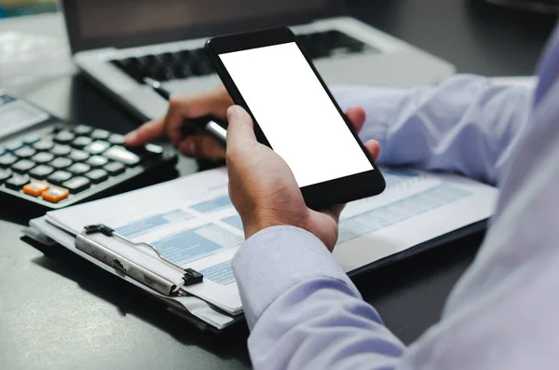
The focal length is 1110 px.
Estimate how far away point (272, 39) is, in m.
0.870
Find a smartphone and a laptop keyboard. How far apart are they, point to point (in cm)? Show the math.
Smartphone: at (296, 115), depth ≈ 83.7 cm
Laptop keyboard: at (206, 67), depth ≈ 116.4 cm
Offset across the image ≈ 11.4 cm
Depth offset = 116.4 - 83.7 = 32.7 cm
Distance = √(offset across the image² + depth offset²) = √(11.4² + 32.7²) = 34.6 cm
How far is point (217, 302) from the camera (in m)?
0.717
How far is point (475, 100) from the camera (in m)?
0.996
